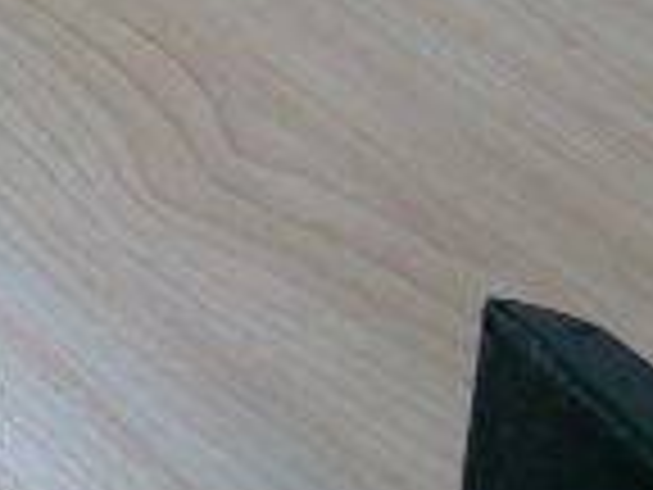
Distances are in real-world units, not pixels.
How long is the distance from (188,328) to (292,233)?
3.7cm

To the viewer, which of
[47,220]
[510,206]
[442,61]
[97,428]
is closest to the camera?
[97,428]

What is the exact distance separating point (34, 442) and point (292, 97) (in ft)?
0.382

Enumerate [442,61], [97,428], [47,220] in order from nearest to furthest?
[97,428] < [47,220] < [442,61]

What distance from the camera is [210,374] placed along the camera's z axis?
21.2cm

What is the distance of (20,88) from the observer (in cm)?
25.3

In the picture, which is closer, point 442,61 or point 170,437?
point 170,437

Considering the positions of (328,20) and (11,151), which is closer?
(11,151)

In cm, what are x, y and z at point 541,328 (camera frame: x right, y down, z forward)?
(1.9, 0.8, 9.7)

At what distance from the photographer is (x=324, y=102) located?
0.265 m

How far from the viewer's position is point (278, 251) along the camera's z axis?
235mm

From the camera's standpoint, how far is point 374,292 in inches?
9.13

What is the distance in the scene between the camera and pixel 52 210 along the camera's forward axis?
23.1 centimetres

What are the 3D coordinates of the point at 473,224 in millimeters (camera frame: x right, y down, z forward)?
(34, -5, 248)

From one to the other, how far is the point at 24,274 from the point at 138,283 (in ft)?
0.086

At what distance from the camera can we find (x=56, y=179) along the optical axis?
0.779ft

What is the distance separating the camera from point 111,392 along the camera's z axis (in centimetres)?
20.6

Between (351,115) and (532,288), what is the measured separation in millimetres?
64

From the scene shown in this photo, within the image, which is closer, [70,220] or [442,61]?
[70,220]

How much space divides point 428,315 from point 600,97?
0.290 feet

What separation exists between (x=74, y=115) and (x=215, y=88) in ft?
0.125

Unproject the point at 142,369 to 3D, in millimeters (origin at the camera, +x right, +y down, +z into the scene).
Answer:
(-40, 27, 210)

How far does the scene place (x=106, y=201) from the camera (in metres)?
0.235
